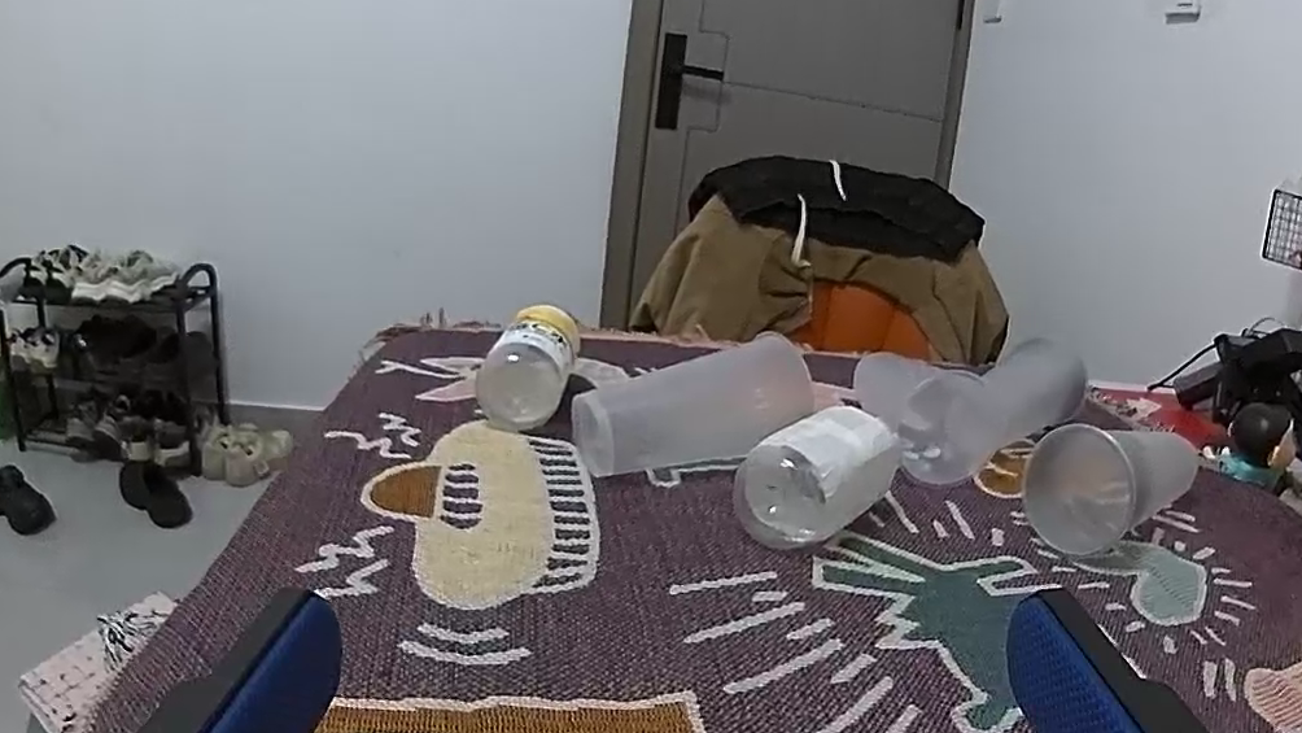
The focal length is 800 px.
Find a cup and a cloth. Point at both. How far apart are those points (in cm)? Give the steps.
Cup: at (716, 404), depth: about 53.2 cm
Cloth: at (730, 282), depth: about 132.5 cm
Difference across the image: about 17.5 cm
Depth difference = 132.5 - 53.2 = 79.3 cm
Straight-line distance = sqrt(difference across the image^2 + depth difference^2) = sqrt(17.5^2 + 79.3^2) = 81.2 cm
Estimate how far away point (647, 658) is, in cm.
35.6
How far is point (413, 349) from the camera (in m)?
0.713
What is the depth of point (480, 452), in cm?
53.6
